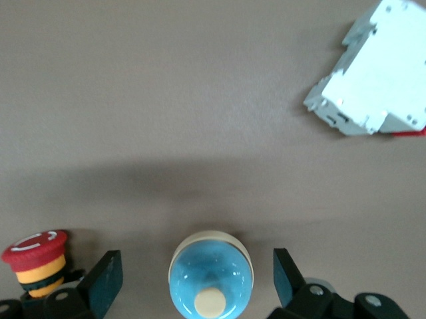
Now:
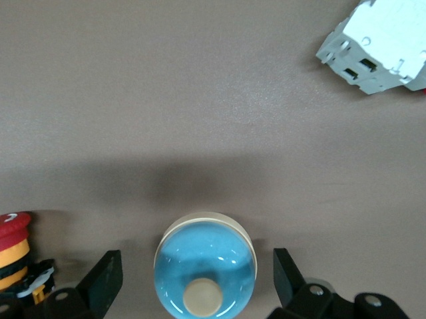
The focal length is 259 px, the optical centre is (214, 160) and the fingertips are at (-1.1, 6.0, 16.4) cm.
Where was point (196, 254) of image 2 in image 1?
[204, 267]
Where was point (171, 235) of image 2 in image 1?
[183, 251]
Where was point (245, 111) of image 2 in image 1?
[245, 143]
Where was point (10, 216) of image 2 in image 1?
[51, 235]
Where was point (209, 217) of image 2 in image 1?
[214, 236]
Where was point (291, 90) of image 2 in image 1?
[283, 131]
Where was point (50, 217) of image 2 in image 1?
[82, 235]
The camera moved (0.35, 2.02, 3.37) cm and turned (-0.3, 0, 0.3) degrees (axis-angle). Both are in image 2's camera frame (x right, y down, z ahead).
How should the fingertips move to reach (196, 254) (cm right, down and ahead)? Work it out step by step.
In image 1: (204, 267)
Lens distortion: small, but there's too little parallax to triangulate reliably
Depth by eye ≈ 13.4 cm
Right of the camera = (x − centre x) × depth / focal length = (196 − 214) × 13.4 / 259 = -0.9 cm
Down from the camera = (y − centre y) × depth / focal length = (254 − 160) × 13.4 / 259 = 4.9 cm
Offset = (right, down, depth) − fingertips = (-0.9, 4.9, 13.4) − (-1.1, 6.0, 16.4) = (0.2, -1.1, -3.0) cm
Between the fingers? maybe
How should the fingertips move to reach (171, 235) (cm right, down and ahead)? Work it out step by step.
In image 1: (183, 251)
Lens distortion: small
With the camera's turn undone = (183, 251) rotated by (0.3, 0, -0.3) degrees = (184, 250)
Disparity in y = 250 − 235 = 15 px
Pixels from centre = 250 − 160 = 90 px
Depth = (focal length × move down − pixels from centre × move ahead) / disparity = (259 × 2.02 − 90 × 3.37) / 15 = (523.18 − 303.3) / 15 = 219.88 / 15 = 14.7 cm
Right of the camera = (x − centre x) × depth / focal length = (171 − 214) × 14.7 / 259 = -2.4 cm
Down from the camera = (y − centre y) × depth / focal length = (235 − 160) × 14.7 / 259 = 4.3 cm
Offset = (right, down, depth) − fingertips = (-2.4, 4.3, 14.7) − (-1.1, 6.0, 16.4) = (-1.3, -1.7, -1.7) cm
Between the fingers? no
